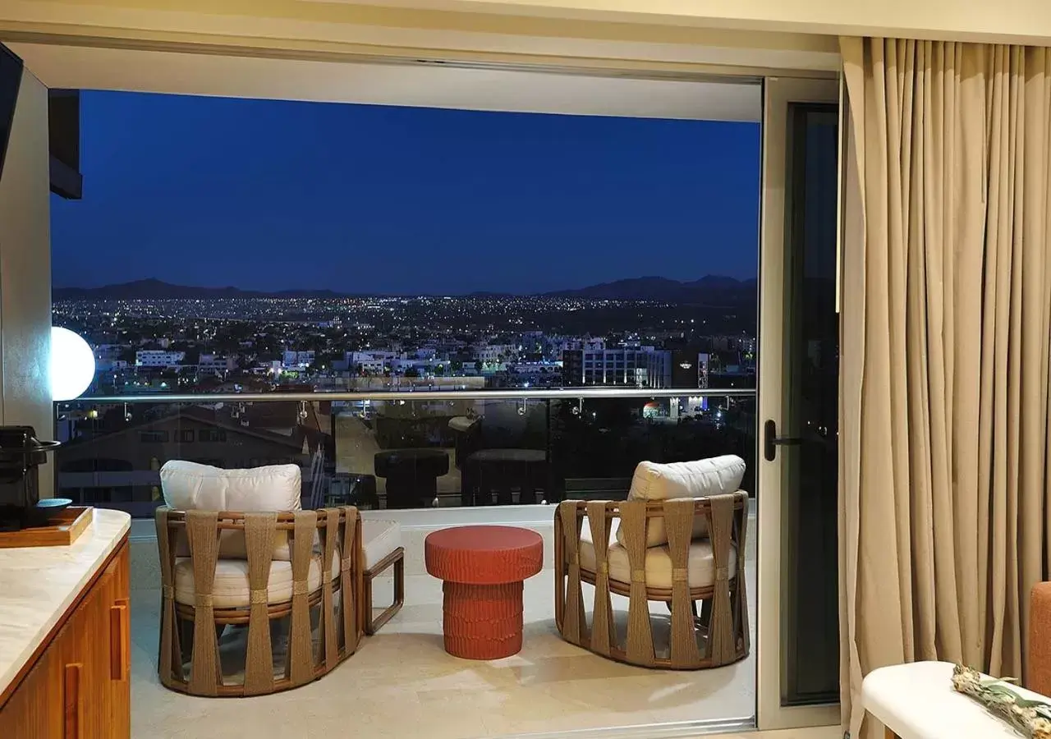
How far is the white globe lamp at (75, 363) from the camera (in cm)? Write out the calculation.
Edges: (67, 328), (67, 401)
Actual span ≈ 36.4 cm
Span in pixels = 401 − 328 = 73 px
Focal length ≈ 920 px
Distance = focal length × actual span / span in pixels = 920 × 36.4 / 73 = 458.7 cm
